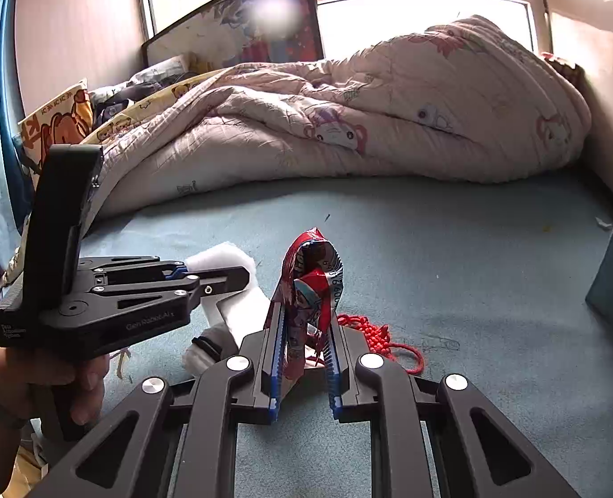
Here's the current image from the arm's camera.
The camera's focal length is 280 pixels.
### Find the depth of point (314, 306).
4.0 in

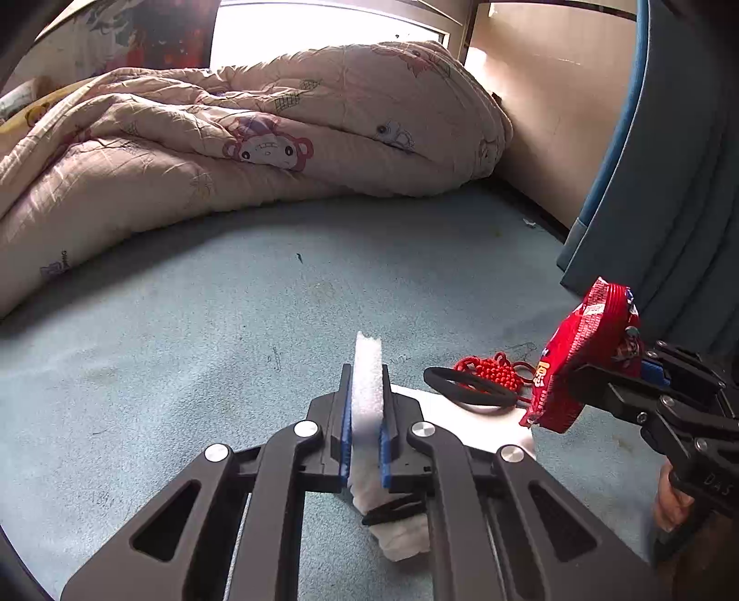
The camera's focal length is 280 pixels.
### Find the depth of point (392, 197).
15.6 in

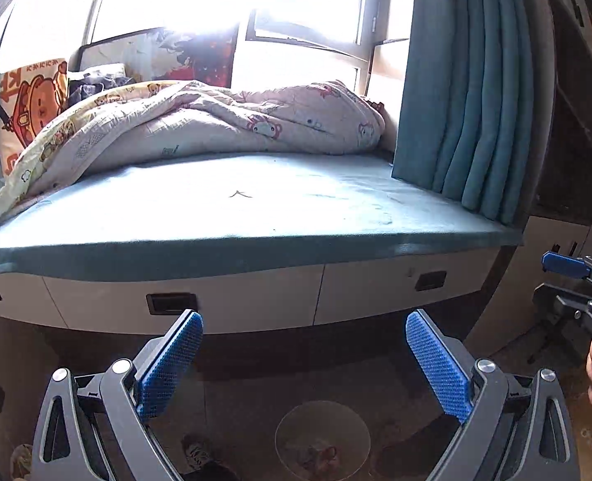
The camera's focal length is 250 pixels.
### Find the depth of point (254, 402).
31.2 in

